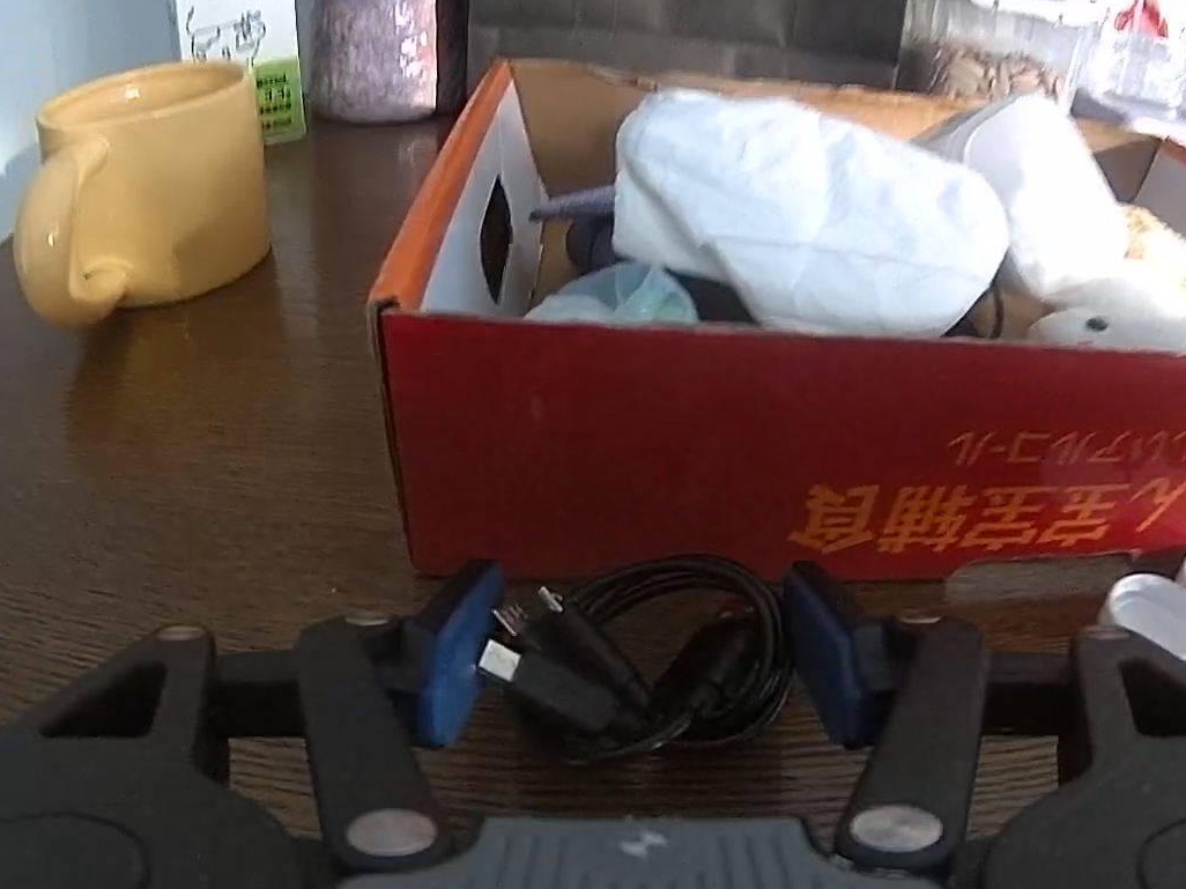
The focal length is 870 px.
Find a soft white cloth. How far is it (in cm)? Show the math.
Location: (835, 224)
Edge pixels: (616, 154), (985, 287)
Size in pixels = √((985 - 616)² + (287 - 154)²) = 392 px
Physical size ≈ 10.2 cm
Distance from the camera = focal length · physical size / size in pixels = 870 · 10.2 / 392 = 22.6 cm
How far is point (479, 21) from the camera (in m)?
0.473
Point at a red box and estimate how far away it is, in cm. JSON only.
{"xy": [558, 450], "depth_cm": 17.0}
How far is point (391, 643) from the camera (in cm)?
10.1
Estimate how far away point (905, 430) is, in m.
0.171
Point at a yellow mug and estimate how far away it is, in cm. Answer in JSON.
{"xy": [147, 193], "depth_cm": 27.0}
